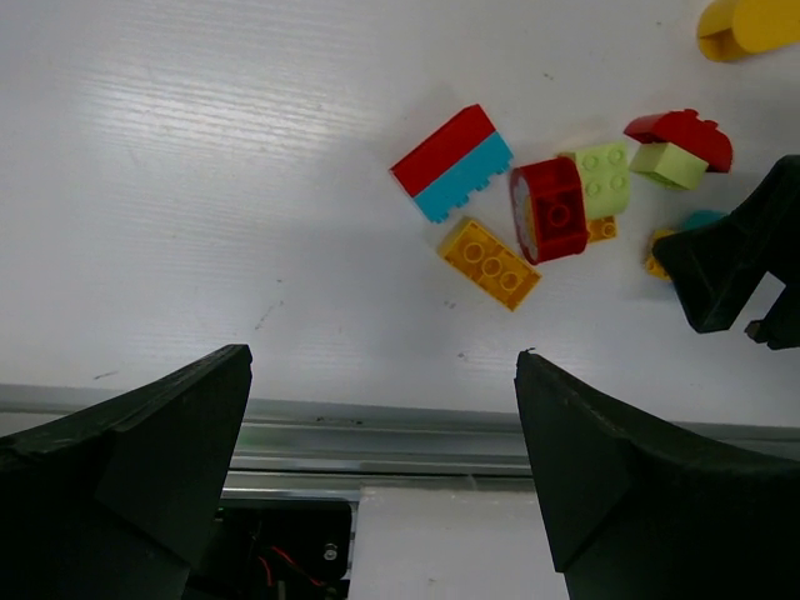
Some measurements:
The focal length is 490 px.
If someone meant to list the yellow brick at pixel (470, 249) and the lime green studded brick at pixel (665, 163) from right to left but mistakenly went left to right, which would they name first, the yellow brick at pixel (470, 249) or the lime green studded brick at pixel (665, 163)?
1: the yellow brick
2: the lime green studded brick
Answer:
1
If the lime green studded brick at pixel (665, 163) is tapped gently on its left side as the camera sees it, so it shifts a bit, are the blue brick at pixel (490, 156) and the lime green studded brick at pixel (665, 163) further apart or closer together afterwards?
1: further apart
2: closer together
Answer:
1
